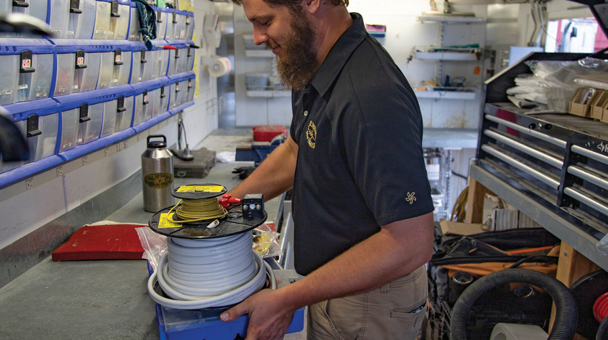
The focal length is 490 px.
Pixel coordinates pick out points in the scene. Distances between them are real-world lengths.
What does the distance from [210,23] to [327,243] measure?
4012mm

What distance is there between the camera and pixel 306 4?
55.3 inches

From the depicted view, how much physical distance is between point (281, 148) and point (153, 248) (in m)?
0.63

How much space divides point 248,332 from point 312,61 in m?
0.80

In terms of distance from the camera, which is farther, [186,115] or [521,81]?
[186,115]

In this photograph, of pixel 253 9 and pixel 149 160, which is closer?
pixel 253 9

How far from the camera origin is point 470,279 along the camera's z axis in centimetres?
290

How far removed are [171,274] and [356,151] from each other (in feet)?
2.01

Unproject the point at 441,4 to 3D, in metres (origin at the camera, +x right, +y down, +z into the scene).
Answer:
(1.77, -2.15, 6.35)

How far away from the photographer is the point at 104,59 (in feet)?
7.39

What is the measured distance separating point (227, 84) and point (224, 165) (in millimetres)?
2615

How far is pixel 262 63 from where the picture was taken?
6210 mm

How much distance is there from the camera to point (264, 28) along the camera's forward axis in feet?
4.79

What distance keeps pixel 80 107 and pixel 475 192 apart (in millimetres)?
3158

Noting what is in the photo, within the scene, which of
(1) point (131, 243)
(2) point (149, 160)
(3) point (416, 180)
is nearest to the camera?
(3) point (416, 180)

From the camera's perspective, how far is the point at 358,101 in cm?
127

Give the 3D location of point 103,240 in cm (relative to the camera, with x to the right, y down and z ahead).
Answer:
(-89, 31, 215)

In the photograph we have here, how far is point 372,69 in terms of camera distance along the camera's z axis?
4.33 ft

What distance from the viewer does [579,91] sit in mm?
3131

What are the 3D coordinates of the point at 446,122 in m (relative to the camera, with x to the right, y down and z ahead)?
(1.91, -0.65, 6.68)

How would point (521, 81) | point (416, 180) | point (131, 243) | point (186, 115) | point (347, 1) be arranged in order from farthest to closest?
point (186, 115) → point (521, 81) → point (131, 243) → point (347, 1) → point (416, 180)

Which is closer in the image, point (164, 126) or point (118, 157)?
point (118, 157)

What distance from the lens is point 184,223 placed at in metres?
1.30
